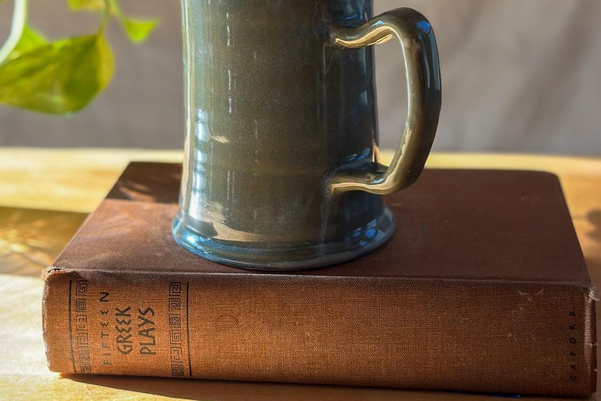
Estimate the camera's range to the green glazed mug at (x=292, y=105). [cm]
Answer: 63.2
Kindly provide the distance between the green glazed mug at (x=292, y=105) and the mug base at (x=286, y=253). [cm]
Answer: 6.5
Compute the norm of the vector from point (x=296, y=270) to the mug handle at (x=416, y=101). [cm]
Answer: 9.6
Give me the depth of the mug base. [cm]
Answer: 63.5
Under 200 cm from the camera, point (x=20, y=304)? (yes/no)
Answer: yes
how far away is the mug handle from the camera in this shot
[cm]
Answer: 60.3
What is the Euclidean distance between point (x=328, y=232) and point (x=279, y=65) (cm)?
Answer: 7.8
